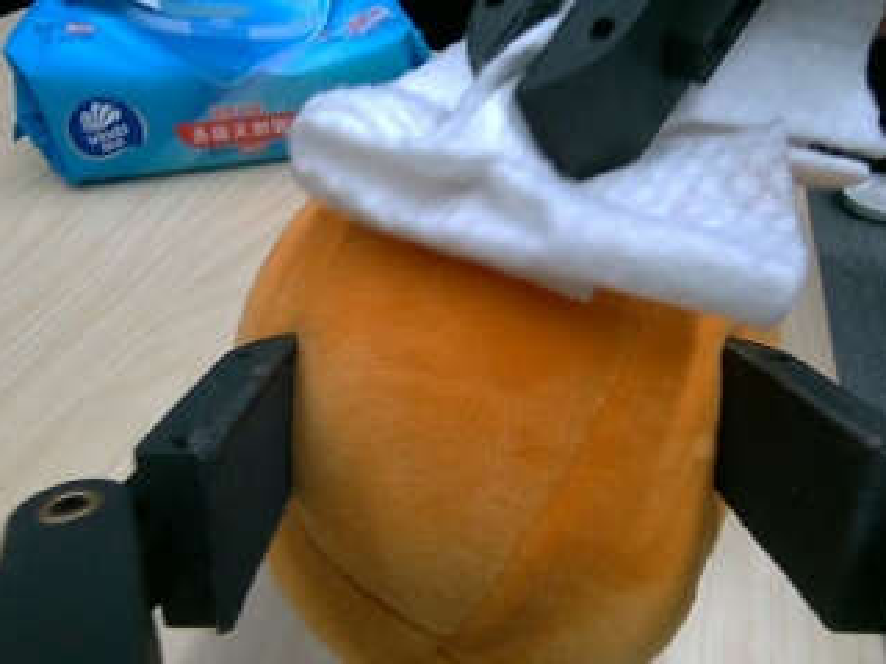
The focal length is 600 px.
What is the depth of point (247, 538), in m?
0.073
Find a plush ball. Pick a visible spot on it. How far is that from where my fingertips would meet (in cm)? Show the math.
Where the fingertips would meet: at (503, 366), depth ≈ 11.2 cm
Plush ball: at (499, 529), depth ≈ 8.8 cm
Ahead = object depth − fingertip depth = 8.8 − 11.2 = -2.4 cm
Right of the fingertips ≈ -0.3 cm
Down from the fingertips ≈ 2.2 cm
Straight-line distance = √(ahead² + right² + down²) = √((-2.4)² + (-0.3)² + 2.2²) = 3.3 cm
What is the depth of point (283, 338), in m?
0.089
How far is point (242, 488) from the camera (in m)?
0.071
